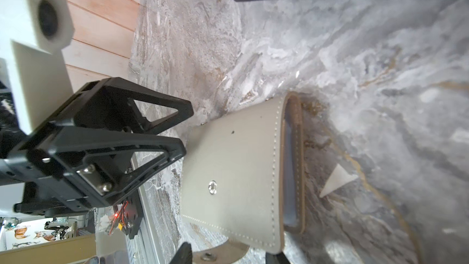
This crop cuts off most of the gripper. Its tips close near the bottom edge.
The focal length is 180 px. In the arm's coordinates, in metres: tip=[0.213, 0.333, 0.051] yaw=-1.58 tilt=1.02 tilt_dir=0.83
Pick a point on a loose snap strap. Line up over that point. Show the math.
Loose snap strap: pixel (218, 256)
Where the gripper would land: (270, 235)
Gap right in the image: about -0.019 m
Gap up in the image: about -0.010 m
Image right, in the arm's axes = (cos(yaw), sin(yaw)) = (cos(-1.58), sin(-1.58)) = (-0.009, -1.000)
Image up, in the arm's axes = (-sin(yaw), cos(yaw)) = (1.000, -0.009)
Move = gap right * image right + gap up * image up = -0.019 * (-0.009, -1.000) + (-0.010) * (1.000, -0.009) = (-0.010, 0.019) m
New position = tip + move = (0.213, 0.333) + (-0.010, 0.019) = (0.203, 0.352) m
Distance to move = sqrt((-0.010)^2 + 0.019^2) = 0.021 m
Already lined up (within 0.02 m)? 0.021 >= 0.02, so no
